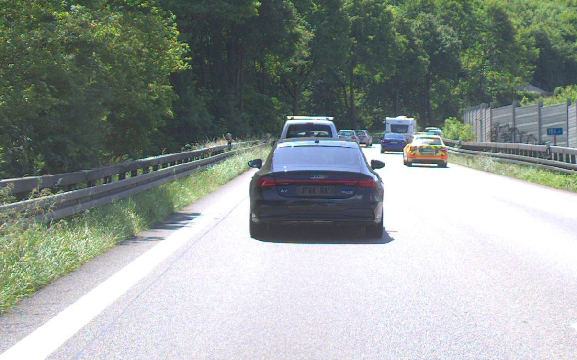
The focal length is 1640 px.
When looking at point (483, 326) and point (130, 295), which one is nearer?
point (483, 326)

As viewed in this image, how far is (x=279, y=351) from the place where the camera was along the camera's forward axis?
11333mm

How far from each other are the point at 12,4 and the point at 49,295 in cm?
929

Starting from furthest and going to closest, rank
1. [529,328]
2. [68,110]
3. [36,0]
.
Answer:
[68,110]
[36,0]
[529,328]

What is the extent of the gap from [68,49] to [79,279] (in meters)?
8.66

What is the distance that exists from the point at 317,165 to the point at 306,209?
0.60m

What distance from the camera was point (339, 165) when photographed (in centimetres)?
2178

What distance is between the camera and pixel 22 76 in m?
23.5

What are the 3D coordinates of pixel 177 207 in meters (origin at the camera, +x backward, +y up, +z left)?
(-27.87, -0.47, 1.87)

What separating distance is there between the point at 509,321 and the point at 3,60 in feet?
41.3

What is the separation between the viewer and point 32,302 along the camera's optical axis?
14102mm

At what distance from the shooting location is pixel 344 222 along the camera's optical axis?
21665 millimetres

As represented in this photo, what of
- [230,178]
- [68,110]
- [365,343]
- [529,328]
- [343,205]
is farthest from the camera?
[230,178]

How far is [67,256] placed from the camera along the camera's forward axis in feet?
55.4

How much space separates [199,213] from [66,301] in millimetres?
14473

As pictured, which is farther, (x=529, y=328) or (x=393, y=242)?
(x=393, y=242)

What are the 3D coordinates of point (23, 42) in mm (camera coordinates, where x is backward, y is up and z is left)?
(-22818, 1892, 3680)

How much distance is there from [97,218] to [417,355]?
1136 centimetres

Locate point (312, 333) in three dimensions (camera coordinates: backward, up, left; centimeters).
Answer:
(-1225, -114, -18)

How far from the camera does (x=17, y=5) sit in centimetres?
2457

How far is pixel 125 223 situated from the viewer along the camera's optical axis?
2183 centimetres

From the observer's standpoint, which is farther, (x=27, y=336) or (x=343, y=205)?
(x=343, y=205)

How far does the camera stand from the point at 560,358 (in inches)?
435
